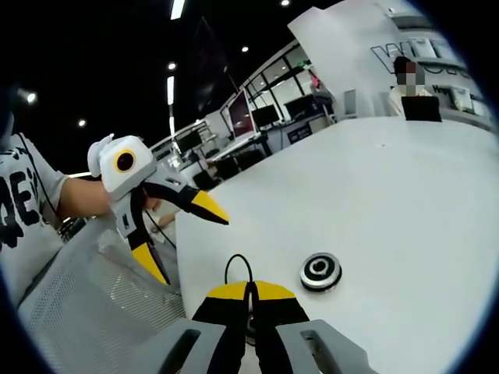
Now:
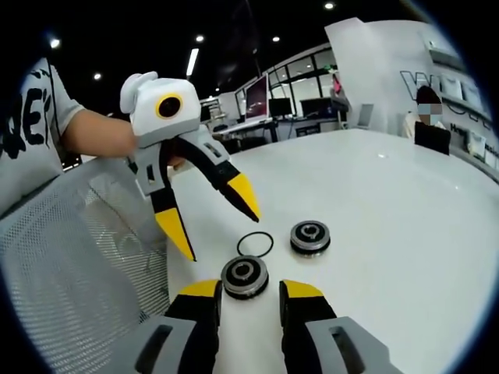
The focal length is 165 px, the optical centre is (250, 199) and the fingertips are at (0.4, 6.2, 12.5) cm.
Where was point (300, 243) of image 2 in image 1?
[311, 283]
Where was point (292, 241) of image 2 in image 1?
[303, 280]
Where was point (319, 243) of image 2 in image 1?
[331, 278]
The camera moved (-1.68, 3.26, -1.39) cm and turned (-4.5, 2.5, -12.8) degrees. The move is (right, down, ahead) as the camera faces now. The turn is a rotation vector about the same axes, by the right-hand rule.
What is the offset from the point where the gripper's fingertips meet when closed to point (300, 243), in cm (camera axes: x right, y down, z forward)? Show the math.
In image 1: (311, 283)
Lens distortion: too large to triangulate
Depth ≈ 15.3 cm
Right of the camera ≈ 4.9 cm
Down from the camera ≈ 4.3 cm
From the fingertips = (right, down, depth) − fingertips = (4.9, 4.3, 15.3) − (0.4, 6.2, 12.5) = (4.5, -1.9, 2.8) cm
If I closed now, would that point be between the fingertips? no
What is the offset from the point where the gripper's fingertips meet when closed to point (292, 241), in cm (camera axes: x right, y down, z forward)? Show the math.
In image 1: (303, 280)
Lens distortion: too large to triangulate
Depth ≈ 16.2 cm
Right of the camera ≈ 4.3 cm
Down from the camera ≈ 4.3 cm
From the fingertips = (right, down, depth) − fingertips = (4.3, 4.3, 16.2) − (0.4, 6.2, 12.5) = (3.9, -1.9, 3.7) cm
If I closed now, would that point be between the fingertips? no
